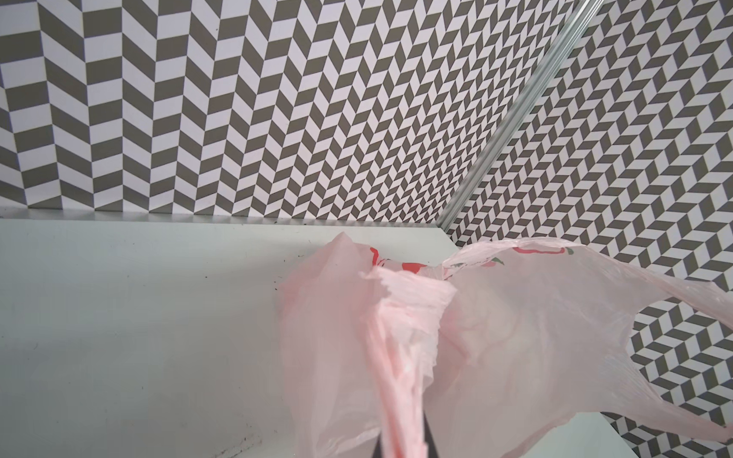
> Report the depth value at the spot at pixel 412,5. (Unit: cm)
40.7 centimeters
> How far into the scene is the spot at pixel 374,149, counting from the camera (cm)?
53.6 centimeters
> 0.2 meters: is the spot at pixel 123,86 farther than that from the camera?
yes
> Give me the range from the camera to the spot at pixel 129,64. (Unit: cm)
31.1 centimeters
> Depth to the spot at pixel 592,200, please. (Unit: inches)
22.5 inches
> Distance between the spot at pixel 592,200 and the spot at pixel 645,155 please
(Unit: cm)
11.2 centimeters
